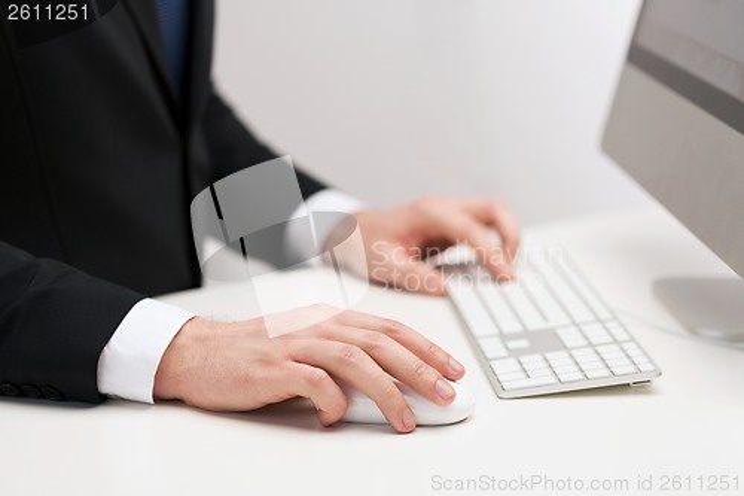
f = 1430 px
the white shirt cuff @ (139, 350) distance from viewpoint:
102.6 centimetres
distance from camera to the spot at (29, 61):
124.2 centimetres
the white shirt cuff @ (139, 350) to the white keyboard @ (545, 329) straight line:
31.2 centimetres
